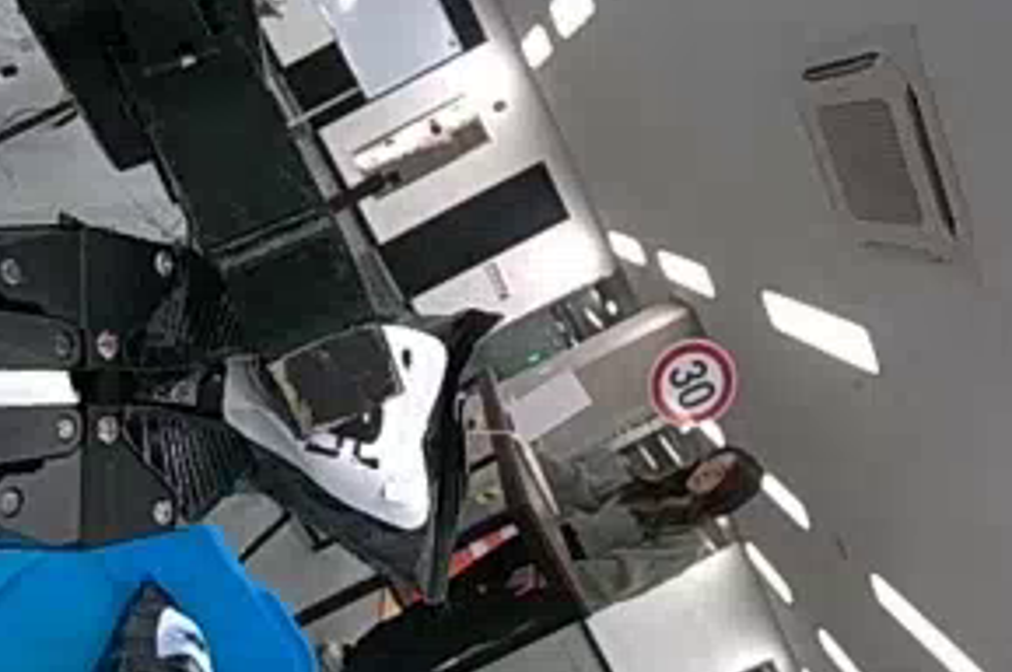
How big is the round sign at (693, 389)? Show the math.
Real size ≈ 45.2 cm
Endpoints: (693, 337), (693, 425)
Size in pixels = 425 - 337 = 88 px
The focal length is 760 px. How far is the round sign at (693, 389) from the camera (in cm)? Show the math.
Distance from the camera = focal length × real size / size in pixels = 760 × 45.2 / 88 = 390.4 cm
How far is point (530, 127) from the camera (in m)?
6.70
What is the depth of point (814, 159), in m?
3.41
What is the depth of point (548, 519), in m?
1.89
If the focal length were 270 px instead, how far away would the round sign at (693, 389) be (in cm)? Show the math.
Distance from the camera = focal length × real size / size in pixels = 270 × 45.2 / 88 = 138.7 cm
